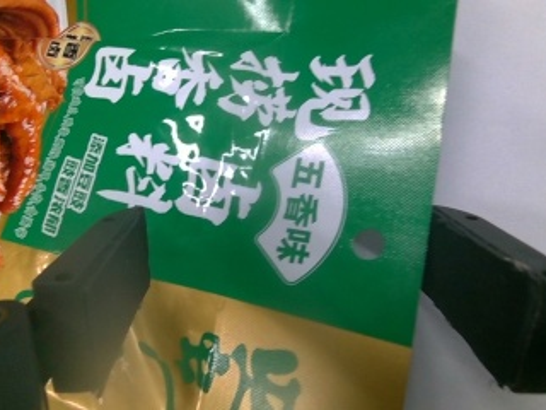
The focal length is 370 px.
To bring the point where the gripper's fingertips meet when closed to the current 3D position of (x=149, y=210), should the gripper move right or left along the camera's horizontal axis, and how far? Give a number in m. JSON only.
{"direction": "left", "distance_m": 0.041}

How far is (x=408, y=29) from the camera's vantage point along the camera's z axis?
0.371 ft

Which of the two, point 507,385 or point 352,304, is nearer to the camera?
point 507,385

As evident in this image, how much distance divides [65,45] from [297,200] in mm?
112

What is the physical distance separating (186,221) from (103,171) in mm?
35

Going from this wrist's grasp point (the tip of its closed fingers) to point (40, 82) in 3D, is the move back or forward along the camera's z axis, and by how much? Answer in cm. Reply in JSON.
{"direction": "forward", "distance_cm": 2.3}

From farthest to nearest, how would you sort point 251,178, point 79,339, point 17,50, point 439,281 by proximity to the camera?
point 17,50, point 251,178, point 439,281, point 79,339

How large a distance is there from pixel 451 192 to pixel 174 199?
0.084m

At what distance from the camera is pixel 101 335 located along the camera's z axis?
68mm

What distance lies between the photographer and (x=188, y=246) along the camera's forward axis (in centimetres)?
11.2

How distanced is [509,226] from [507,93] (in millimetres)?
42

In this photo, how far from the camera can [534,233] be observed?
10.7 cm

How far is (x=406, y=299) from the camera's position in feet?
0.282

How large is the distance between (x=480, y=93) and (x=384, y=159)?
53 mm

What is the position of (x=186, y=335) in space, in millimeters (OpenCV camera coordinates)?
(-26, 39, 109)

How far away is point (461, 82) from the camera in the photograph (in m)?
0.121

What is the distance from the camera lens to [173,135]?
120mm

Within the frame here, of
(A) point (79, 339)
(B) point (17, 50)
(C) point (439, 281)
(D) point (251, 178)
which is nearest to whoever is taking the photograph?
(A) point (79, 339)

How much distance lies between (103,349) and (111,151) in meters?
0.073

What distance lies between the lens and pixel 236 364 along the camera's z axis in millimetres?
104

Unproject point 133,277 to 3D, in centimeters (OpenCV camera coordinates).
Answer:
(-3.2, 1.7, 8.3)

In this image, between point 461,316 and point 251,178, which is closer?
point 461,316

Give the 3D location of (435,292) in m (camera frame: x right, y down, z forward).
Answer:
(0.038, 0.021, 0.089)

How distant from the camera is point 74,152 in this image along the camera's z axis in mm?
124

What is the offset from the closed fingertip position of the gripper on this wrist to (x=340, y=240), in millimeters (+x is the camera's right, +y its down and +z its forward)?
(15, 0, -20)

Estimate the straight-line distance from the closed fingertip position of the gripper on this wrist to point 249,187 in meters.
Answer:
0.017

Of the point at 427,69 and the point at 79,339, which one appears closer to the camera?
the point at 79,339
